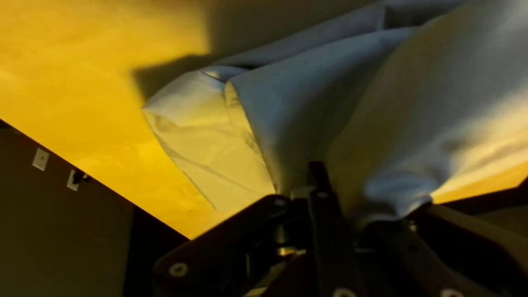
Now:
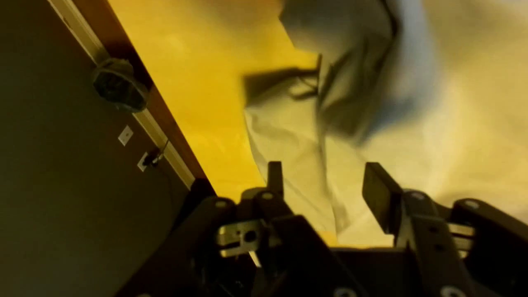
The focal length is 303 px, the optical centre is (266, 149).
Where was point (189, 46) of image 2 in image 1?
[24, 76]
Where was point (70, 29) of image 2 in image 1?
out of view
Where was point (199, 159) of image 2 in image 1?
[102, 180]
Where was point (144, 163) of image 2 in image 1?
[74, 182]
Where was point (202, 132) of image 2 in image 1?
[89, 154]
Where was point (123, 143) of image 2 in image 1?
[41, 168]
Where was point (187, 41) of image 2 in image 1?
[19, 72]
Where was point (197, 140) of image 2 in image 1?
[89, 164]
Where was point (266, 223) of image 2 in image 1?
on the gripper
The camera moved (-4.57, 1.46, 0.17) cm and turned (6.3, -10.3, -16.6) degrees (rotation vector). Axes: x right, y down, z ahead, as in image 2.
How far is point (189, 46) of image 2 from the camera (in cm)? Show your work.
Same point in image 1: (24, 76)
Lens distortion: small
With the camera's turn undone = (24, 76) rotated by (-6.3, 10.3, 16.6) degrees = (129, 66)
Parallax in x = 129 − 189 = -60 px
Pixels from centre = 129 − 266 = -137 px
Depth = (focal length × move right − pixels from centre × move ahead) / parallax = (303 × (-4.57) − (-137) × 0.17) / (-60) = (-1384.71 − (-23.29)) / (-60) = -1361.42 / (-60) = 22.7 cm
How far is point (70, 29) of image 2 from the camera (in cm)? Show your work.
Same point in image 1: out of view, so can't triangulate
Depth by eye ≈ 130.7 cm
